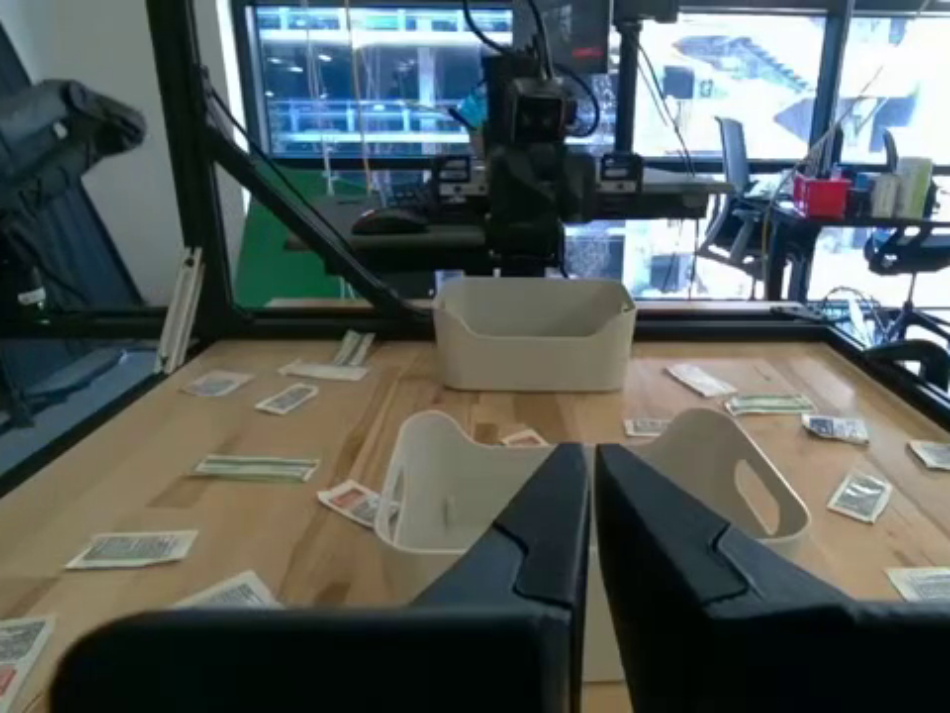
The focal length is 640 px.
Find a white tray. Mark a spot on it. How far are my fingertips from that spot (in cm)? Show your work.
Where the fingertips would meet: pixel (598, 468), depth ~ 10.9 cm
White tray: pixel (531, 353), depth ~ 59.6 cm
Ahead = object depth - fingertip depth = 59.6 - 10.9 = 48.7 cm
Right of the fingertips ~ -1.5 cm
Down from the fingertips ~ -2.4 cm
Total distance = sqrt(ahead**2 + right**2 + down**2) = sqrt(48.7**2 + (-1.5)**2 + (-2.4)**2) = 48.8 cm
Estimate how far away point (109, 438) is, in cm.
51.8
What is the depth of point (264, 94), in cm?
351.3
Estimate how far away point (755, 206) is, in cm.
299.0
